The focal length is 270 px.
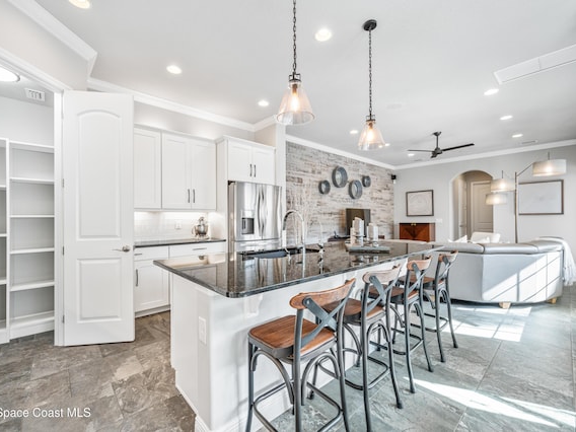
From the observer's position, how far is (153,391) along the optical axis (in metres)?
1.84

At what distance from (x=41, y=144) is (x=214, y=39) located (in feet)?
7.29

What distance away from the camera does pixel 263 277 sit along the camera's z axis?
1399mm

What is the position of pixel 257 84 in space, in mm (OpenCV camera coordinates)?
(-396, -1650, 3362)

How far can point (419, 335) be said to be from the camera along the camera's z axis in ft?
9.23

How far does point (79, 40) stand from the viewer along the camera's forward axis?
2.45 meters

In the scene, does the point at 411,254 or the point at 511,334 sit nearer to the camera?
the point at 411,254

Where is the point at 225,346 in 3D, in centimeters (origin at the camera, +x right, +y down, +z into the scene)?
(-33, 69, 141)

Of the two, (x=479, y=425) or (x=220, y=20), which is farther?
(x=220, y=20)

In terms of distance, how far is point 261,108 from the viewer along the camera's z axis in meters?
4.04

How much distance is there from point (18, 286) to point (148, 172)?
176cm

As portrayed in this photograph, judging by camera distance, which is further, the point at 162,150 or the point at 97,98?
the point at 162,150

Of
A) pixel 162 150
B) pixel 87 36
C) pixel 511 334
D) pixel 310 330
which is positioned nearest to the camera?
pixel 310 330

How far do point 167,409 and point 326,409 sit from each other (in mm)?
1008

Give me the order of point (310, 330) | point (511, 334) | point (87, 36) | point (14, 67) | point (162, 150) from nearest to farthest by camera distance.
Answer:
1. point (310, 330)
2. point (14, 67)
3. point (87, 36)
4. point (511, 334)
5. point (162, 150)

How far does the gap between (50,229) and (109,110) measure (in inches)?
62.2

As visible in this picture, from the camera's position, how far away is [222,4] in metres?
2.09

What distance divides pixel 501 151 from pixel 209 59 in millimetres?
7170

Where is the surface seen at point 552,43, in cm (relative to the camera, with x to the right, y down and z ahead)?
(249, -163, 262)

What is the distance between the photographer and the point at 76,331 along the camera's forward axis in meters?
2.46

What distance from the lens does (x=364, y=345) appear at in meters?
1.50

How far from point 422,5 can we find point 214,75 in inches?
85.3

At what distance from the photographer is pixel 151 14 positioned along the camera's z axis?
2.18 meters
